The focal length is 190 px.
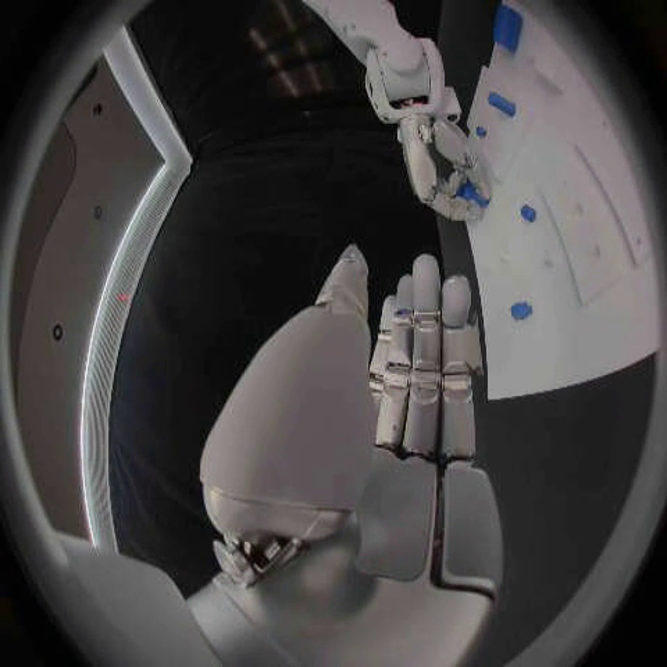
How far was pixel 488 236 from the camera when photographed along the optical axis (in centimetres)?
21.9

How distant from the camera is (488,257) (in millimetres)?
222

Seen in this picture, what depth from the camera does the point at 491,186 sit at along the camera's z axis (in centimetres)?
19.2
